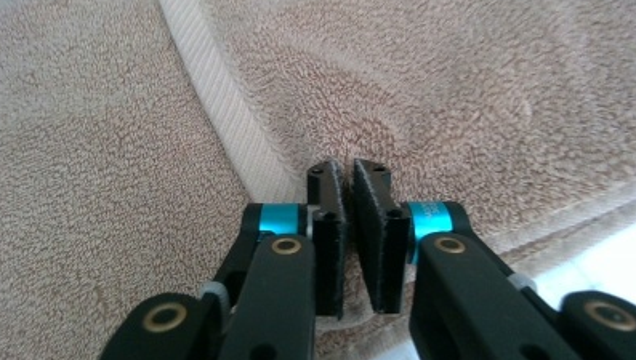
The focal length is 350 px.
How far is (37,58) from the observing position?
17.1 centimetres

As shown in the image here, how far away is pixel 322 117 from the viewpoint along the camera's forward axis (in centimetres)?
14.0

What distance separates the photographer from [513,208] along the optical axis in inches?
4.72

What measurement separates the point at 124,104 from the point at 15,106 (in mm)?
56

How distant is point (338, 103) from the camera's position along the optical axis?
0.146 meters

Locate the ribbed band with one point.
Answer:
(228, 120)

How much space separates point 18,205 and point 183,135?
8.0cm

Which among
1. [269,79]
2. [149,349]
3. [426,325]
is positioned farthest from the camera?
[269,79]

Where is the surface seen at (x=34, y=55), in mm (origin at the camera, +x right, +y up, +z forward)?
(-144, 64, 171)

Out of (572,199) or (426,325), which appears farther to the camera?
(572,199)

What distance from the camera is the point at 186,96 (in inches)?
6.38

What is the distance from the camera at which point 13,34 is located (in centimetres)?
17.3

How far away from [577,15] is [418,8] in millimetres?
70

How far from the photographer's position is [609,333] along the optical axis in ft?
0.174

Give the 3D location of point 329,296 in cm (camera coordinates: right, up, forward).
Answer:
(0.3, -2.8, 8.5)

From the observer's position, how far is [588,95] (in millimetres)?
135

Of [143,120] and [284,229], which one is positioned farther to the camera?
[143,120]

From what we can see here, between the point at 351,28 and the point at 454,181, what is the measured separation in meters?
0.088
